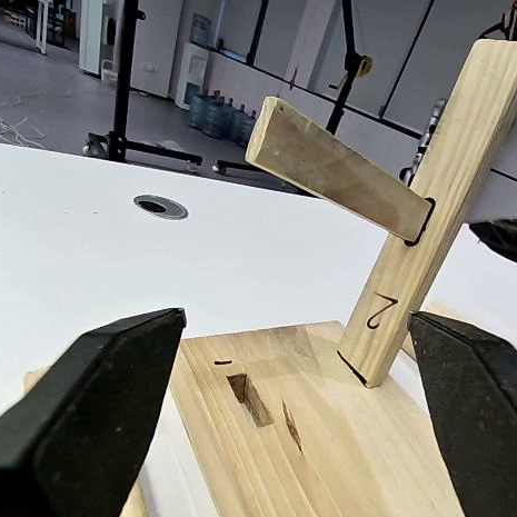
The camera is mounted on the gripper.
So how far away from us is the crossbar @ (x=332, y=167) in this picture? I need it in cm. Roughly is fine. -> 15
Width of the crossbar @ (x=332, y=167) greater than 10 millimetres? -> Yes
